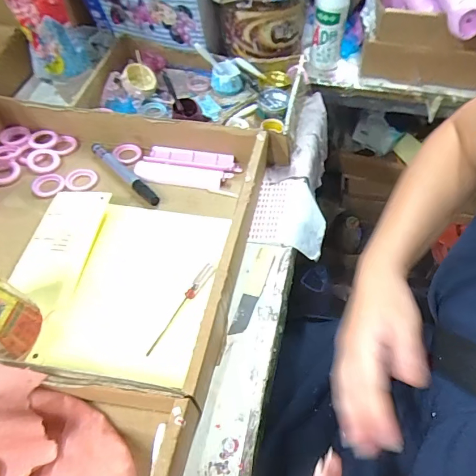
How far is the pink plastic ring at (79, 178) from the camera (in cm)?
48.7
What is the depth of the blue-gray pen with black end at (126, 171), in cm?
48.7
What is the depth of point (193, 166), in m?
0.497
